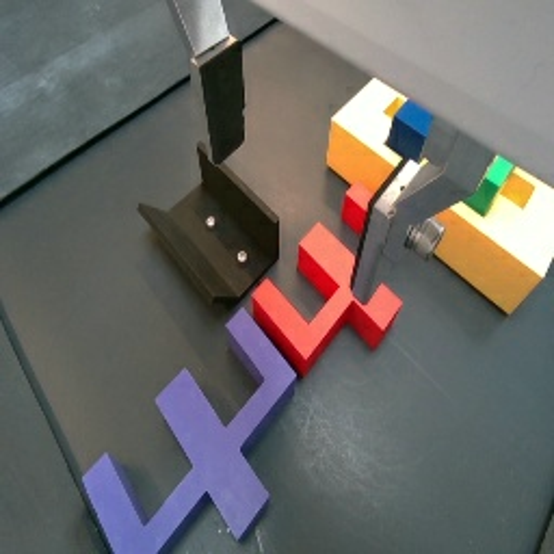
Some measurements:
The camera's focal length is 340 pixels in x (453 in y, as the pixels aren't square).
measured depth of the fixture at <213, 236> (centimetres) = 36
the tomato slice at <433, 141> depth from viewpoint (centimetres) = tomato slice not visible
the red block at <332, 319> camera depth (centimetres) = 30
